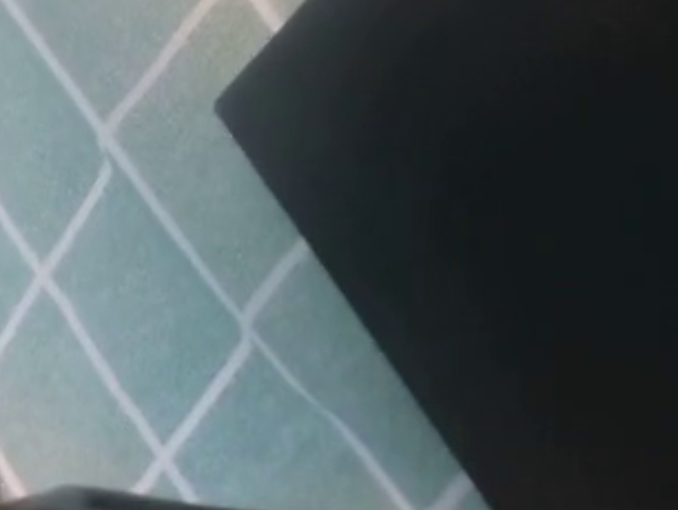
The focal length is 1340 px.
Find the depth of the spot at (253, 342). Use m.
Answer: Roughly 0.247 meters from the viewpoint.
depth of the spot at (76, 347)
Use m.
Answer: Its depth is about 0.278 meters.
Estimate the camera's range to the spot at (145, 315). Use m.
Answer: The camera is 0.265 meters from the spot at (145, 315).
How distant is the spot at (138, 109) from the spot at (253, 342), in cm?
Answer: It comes to 5.3 centimeters.
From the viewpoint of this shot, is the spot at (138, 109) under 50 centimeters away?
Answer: yes
